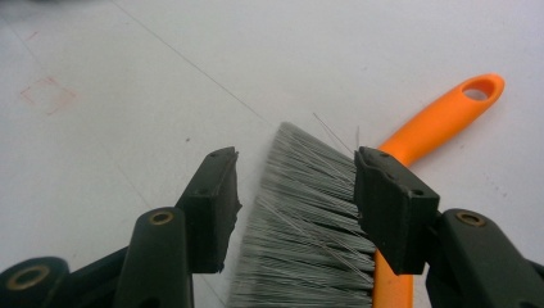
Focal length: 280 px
(1) If I'm looking through this camera, how far away is pixel 332,235, in m? Reply in plain English.
Solution: I'd estimate 0.148 metres.
(2) Find the distance between pixel 515,216 and pixel 267,108. (Unit: m) Reply in plain English.
Solution: Roughly 0.159 metres in a straight line.
(3) How far does the camera sit from pixel 461,81, in m? Reply in plain English.
Solution: Looks like 0.203 metres.
(4) How far off is pixel 515,216 from whoever took this picture, in m? Reply in plain English.
Solution: Looks like 0.151 metres.
(5) What's the camera depth reading for pixel 525,72, in m? Reply in plain English.
Solution: Roughly 0.204 metres.
(6) Pixel 55,163 is how far from the camera, in m? Reply in plain English.
Solution: Pixel 55,163 sits about 0.185 metres away.
